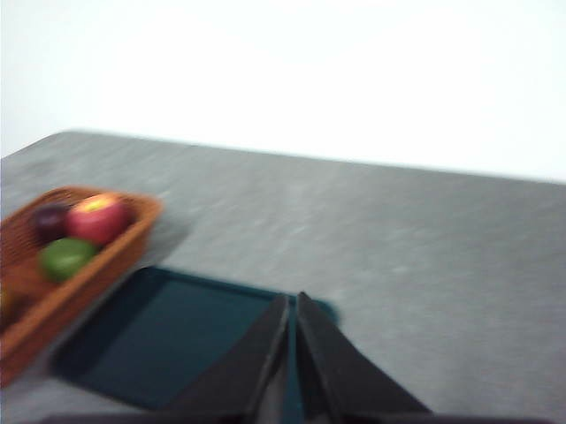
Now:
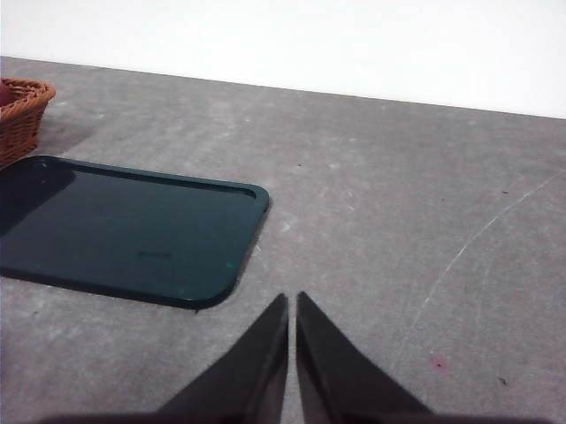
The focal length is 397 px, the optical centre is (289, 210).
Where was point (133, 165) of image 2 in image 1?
[222, 272]
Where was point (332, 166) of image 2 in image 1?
[396, 271]
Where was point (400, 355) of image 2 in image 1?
out of view
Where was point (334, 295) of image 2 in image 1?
out of view
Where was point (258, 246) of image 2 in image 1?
hidden
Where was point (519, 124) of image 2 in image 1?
out of view
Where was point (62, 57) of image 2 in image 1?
[161, 136]
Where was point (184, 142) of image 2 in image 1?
[264, 241]
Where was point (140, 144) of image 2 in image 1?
[227, 244]
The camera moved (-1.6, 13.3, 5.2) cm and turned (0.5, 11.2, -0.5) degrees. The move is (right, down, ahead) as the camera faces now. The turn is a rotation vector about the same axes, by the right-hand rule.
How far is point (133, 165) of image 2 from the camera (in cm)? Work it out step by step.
Match in image 1: (222, 272)
Lens distortion: small
Without the rotation = (222, 272) rotated by (-0.5, -11.2, 0.5) degrees = (138, 278)
Parallax in y = 278 − 165 = 113 px
Pixels from centre = 278 − 210 = 68 px
Depth = (focal length × move down − pixels from centre × move ahead) ÷ parallax = (397 × 13.3 − 68 × 5.2) ÷ 113 = (5280.1 − 353.6) ÷ 113 = 4926.5 ÷ 113 = 43.6 cm
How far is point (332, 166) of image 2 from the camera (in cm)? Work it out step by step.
Match in image 1: (396, 271)
Lens distortion: small
Without the rotation = (396, 271) rotated by (-0.5, -11.2, 0.5) degrees = (316, 273)
Parallax in y = 273 − 166 = 107 px
Pixels from centre = 273 − 210 = 63 px
Depth = (focal length × move down − pixels from centre × move ahead) ÷ parallax = (397 × 13.3 − 63 × 5.2) ÷ 107 = (5280.1 − 327.6) ÷ 107 = 4952.5 ÷ 107 = 46.3 cm
